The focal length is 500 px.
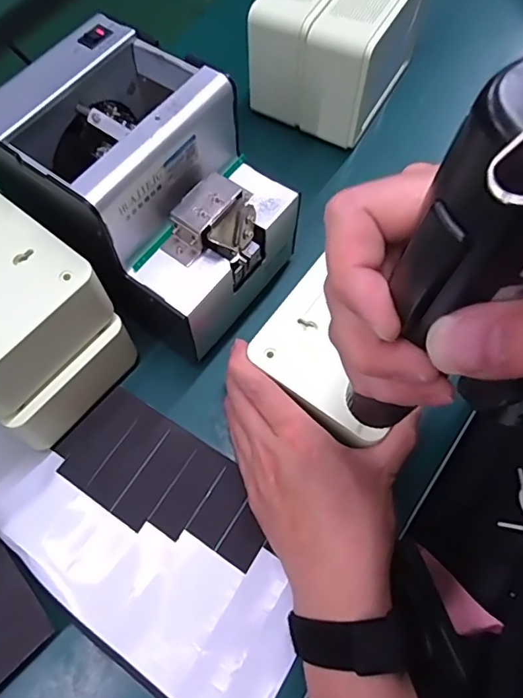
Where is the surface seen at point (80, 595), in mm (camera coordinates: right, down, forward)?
(-117, 159, 318)

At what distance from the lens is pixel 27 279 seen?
0.29 metres

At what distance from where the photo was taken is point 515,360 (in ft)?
0.45

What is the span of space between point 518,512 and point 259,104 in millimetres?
429

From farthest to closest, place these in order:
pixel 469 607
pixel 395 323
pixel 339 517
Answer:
pixel 469 607, pixel 339 517, pixel 395 323

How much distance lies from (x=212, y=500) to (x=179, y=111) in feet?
0.83

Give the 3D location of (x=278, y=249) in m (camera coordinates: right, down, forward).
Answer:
(0.012, -0.078, 0.397)

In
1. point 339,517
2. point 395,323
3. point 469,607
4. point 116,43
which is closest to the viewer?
point 395,323

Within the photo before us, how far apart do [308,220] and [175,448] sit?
8.96 inches

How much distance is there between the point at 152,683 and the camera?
0.30 metres

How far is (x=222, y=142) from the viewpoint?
35.6cm

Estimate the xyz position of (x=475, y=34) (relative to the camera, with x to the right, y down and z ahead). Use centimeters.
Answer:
(21.8, -32.4, 53.8)

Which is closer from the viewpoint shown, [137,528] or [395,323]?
[395,323]

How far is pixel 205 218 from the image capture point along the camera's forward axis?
317 millimetres

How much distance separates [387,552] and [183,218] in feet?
0.75

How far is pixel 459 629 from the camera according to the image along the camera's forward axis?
1.251ft

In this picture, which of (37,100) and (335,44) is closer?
(37,100)

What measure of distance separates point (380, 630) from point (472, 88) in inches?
19.54

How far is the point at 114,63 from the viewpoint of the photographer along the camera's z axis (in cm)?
33.4

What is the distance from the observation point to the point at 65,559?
32.6 centimetres

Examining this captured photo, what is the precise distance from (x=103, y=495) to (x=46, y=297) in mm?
145

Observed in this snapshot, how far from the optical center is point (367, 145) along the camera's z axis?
486 mm

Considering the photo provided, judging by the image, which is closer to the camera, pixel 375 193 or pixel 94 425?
pixel 375 193
